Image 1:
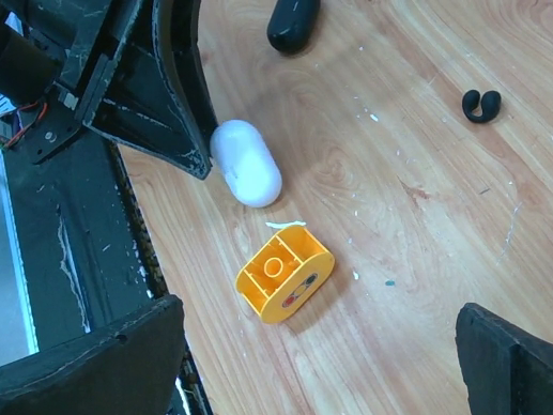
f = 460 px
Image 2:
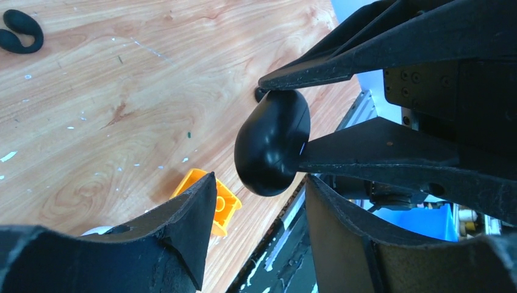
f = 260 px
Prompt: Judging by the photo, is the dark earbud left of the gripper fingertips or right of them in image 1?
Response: right

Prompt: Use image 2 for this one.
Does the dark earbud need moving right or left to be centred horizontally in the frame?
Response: right

